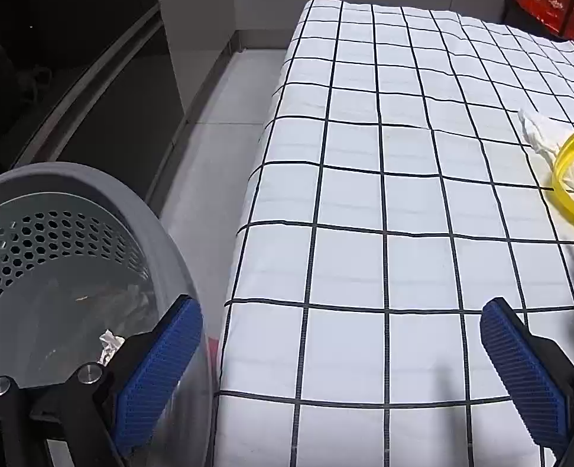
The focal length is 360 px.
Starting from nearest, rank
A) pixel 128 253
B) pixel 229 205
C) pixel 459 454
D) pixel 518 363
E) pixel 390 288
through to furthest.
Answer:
pixel 518 363, pixel 459 454, pixel 390 288, pixel 128 253, pixel 229 205

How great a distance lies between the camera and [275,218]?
0.206m

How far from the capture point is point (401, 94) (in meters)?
0.275

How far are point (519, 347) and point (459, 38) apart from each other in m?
0.395

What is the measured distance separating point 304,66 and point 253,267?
0.203 meters

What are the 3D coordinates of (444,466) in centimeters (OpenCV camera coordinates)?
(6.4, 10.5, 12.5)

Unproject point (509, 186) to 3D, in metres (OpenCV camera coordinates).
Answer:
(0.152, -0.030, 0.214)

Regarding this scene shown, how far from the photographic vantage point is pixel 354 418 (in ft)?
0.469

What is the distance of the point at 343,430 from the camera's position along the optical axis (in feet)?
0.460

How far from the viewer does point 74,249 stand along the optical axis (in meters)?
0.267

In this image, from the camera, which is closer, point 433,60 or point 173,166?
point 433,60

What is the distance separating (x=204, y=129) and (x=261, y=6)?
48.9 centimetres

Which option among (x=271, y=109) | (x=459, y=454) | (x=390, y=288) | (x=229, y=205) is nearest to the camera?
(x=459, y=454)

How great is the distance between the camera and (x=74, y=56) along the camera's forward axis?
0.392 meters

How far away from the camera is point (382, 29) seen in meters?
0.347

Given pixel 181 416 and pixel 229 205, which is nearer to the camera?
pixel 181 416

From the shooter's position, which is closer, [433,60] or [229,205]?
[433,60]

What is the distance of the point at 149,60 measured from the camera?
604 mm

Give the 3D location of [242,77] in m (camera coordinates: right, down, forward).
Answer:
(-0.152, -0.485, 1.068)

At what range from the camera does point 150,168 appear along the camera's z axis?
695mm

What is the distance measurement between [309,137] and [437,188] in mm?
93

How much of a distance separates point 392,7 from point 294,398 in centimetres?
45.6
